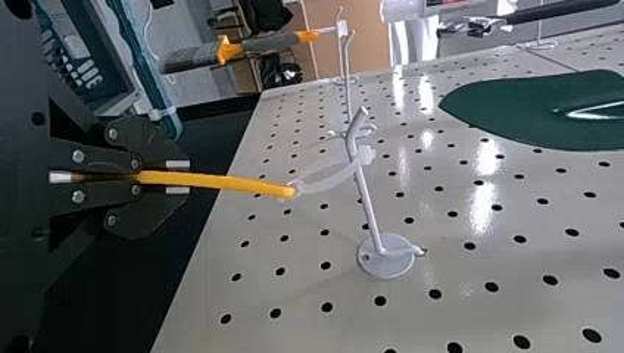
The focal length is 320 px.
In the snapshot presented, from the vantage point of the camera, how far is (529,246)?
184 millimetres

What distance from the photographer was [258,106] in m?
0.48

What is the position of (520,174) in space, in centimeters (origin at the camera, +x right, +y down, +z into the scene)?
(15.2, -0.1, 23.8)

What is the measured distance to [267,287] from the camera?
19.7 cm

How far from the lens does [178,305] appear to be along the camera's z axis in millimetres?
199

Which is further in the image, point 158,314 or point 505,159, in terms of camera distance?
point 505,159

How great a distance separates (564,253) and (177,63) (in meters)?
0.47

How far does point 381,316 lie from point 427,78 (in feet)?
1.20

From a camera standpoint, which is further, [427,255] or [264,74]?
[264,74]

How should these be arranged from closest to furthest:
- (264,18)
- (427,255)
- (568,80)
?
(568,80) → (427,255) → (264,18)

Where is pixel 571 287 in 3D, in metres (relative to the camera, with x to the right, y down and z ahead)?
(0.128, 0.057, 0.159)

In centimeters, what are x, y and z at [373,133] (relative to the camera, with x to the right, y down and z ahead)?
(5.9, -4.4, 33.7)

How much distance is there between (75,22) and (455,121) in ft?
1.37

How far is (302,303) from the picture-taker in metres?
0.18

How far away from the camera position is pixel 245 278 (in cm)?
20.6

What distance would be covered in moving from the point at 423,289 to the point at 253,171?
200mm

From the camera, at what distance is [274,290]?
0.19 m

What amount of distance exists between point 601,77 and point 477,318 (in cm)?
13.4

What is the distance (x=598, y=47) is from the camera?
0.42 metres

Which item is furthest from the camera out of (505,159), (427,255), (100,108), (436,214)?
(100,108)

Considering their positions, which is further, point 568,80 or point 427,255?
point 427,255

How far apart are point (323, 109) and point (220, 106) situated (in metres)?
0.23

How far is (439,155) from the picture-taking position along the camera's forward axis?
28.0 cm
